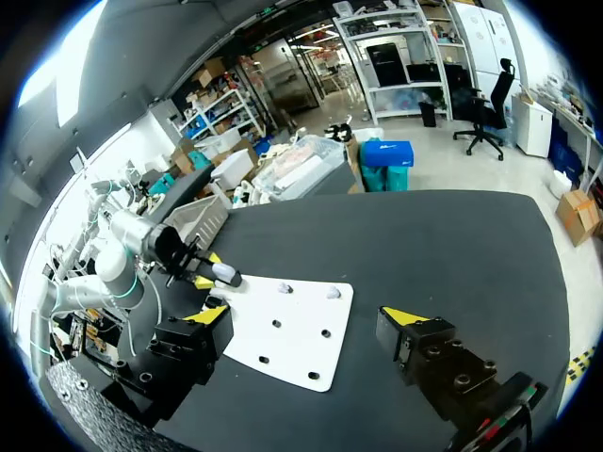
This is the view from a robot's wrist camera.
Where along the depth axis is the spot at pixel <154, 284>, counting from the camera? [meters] around 0.539 meters
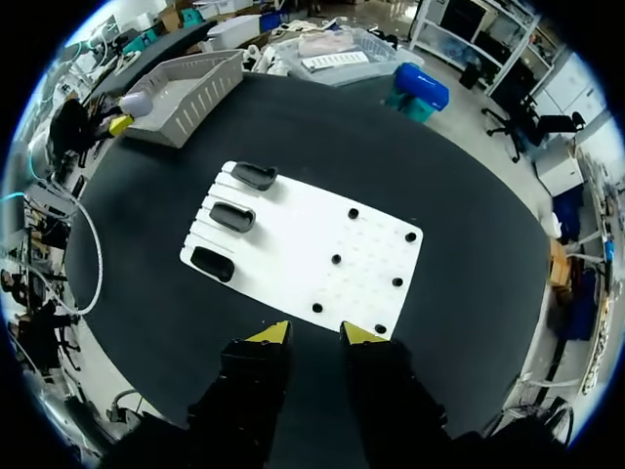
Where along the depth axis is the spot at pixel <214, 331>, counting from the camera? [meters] around 0.231 meters
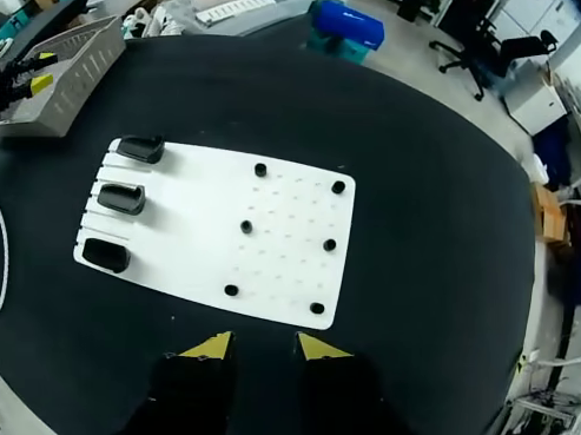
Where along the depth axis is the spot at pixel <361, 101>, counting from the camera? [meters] around 0.305 meters
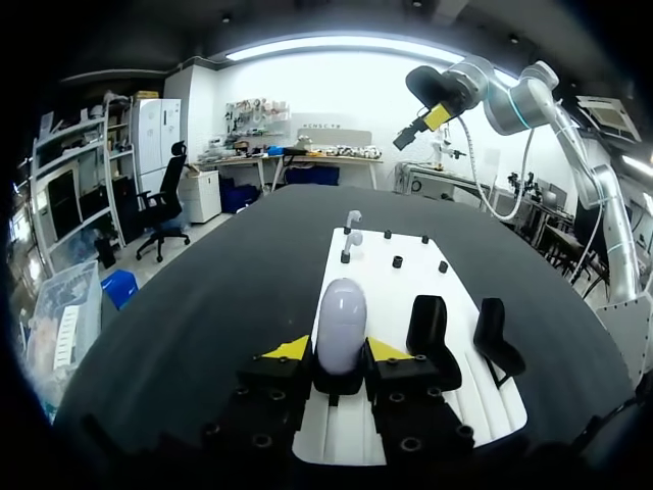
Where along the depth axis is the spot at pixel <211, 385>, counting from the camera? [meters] around 0.110 meters
